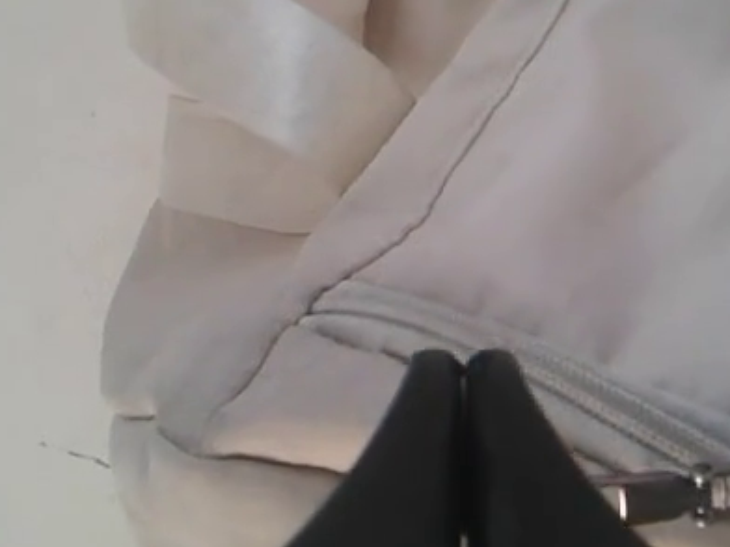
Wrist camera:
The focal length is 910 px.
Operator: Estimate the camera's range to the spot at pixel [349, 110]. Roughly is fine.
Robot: 25cm
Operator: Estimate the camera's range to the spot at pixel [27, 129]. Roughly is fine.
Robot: 42cm
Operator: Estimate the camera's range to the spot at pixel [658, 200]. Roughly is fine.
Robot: 22cm
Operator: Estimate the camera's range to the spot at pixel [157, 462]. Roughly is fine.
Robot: 21cm
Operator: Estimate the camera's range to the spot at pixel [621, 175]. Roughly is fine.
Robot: 23cm
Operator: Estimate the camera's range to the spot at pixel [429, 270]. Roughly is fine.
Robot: 22cm
